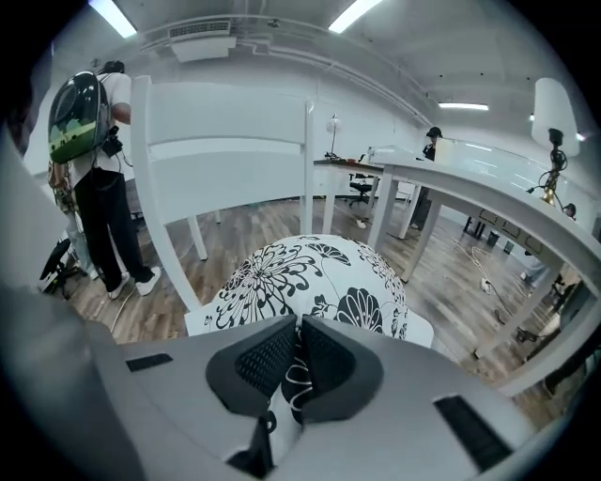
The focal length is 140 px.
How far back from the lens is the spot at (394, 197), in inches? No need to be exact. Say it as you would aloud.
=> nineteen inches
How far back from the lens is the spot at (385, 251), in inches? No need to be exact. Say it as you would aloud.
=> fifty-one inches
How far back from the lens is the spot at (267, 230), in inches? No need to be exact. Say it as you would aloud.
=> sixty inches
